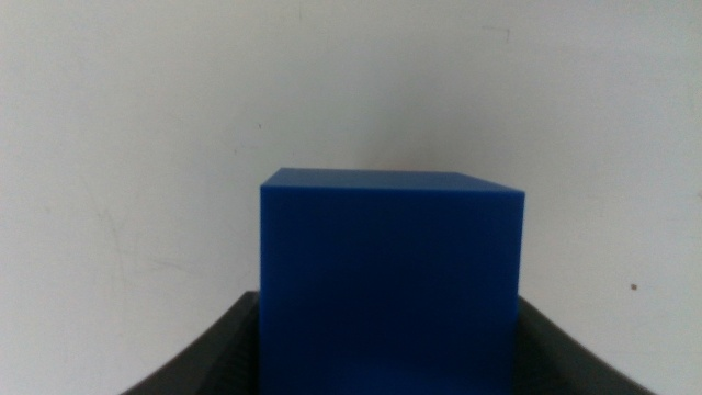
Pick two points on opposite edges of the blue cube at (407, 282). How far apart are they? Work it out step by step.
Actual size ≈ 5.4 cm
Opposite edges: (260, 281), (518, 284)
Size in the image = sqrt((518 - 260)^2 + (284 - 281)^2) = 258 px
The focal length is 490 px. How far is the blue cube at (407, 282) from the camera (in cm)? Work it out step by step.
Depth = focal length * actual size / size in the image = 490 * 5.4 / 258 = 10.3 cm
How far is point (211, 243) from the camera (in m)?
0.271
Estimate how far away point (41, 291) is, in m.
0.272
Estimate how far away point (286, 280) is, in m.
0.101
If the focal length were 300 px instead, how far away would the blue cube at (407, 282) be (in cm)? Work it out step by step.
Depth = focal length * actual size / size in the image = 300 * 5.4 / 258 = 6.3 cm
